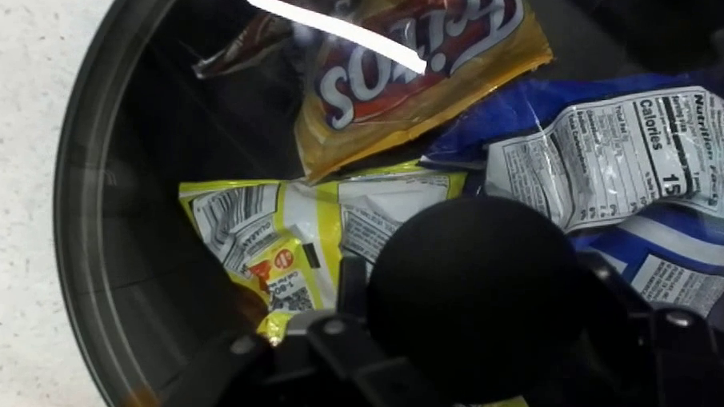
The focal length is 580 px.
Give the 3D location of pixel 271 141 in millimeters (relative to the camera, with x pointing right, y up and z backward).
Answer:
(-42, 29, -275)

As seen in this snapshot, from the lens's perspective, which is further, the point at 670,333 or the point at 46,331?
the point at 46,331

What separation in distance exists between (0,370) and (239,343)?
0.810 ft

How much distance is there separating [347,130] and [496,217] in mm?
119

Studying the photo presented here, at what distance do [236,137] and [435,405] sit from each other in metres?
0.209

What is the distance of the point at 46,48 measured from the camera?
26.9 cm

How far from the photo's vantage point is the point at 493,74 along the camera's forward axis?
249 mm

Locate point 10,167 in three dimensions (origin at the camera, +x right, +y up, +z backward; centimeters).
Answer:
(-16.7, 1.7, -27.8)

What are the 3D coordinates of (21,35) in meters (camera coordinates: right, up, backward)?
(-0.154, 0.076, -0.268)

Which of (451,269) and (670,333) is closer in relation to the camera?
(670,333)

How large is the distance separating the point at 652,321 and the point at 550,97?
5.32 inches

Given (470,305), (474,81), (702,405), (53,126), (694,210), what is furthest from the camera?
(53,126)

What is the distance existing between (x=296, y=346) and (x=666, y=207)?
16.8 cm

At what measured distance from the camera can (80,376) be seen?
0.295 meters

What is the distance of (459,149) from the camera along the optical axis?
0.818 ft

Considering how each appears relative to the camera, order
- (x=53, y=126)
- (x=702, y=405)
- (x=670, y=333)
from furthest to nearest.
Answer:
(x=53, y=126) → (x=670, y=333) → (x=702, y=405)

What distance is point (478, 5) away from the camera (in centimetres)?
24.1

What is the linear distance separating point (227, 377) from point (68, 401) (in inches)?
9.52

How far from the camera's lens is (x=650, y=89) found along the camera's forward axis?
0.225 m

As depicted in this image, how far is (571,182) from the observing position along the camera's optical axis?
8.95 inches

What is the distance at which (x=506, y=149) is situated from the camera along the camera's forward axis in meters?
0.237

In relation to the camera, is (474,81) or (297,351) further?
(474,81)

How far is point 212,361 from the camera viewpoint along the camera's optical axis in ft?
0.357
